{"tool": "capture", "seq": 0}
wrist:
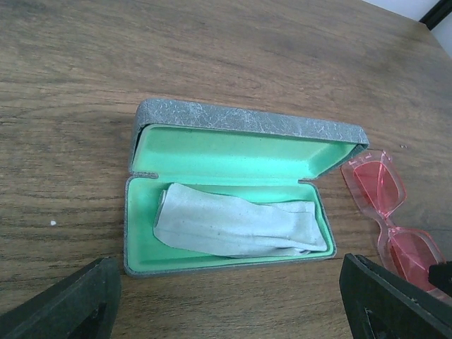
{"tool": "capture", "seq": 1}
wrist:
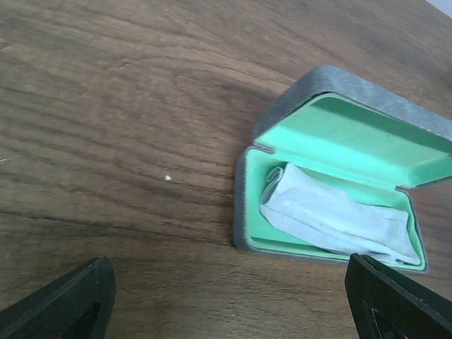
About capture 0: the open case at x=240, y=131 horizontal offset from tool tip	Right by 0.006 m
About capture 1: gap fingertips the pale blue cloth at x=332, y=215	0.122 m
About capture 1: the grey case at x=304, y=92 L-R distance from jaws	Right by 0.035 m
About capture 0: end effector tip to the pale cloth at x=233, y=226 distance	0.110 m
